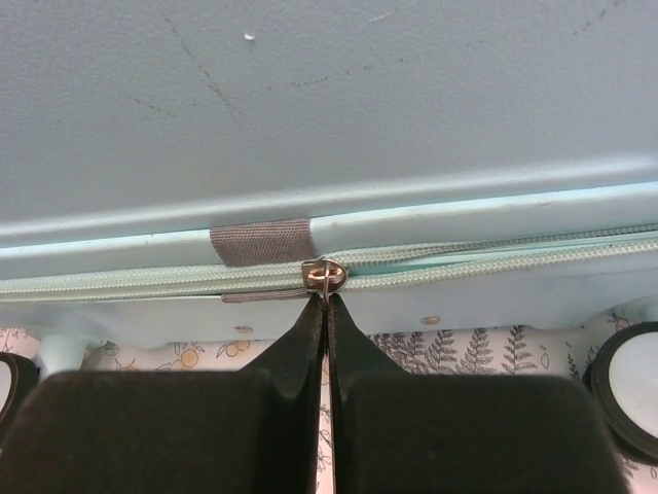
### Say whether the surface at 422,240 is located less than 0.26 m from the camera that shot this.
yes

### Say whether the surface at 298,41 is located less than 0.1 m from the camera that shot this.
yes

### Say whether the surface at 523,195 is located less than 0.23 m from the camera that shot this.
yes

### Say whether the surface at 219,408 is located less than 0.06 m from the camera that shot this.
yes

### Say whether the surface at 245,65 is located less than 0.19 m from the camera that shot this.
yes

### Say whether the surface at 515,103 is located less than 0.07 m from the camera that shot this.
no

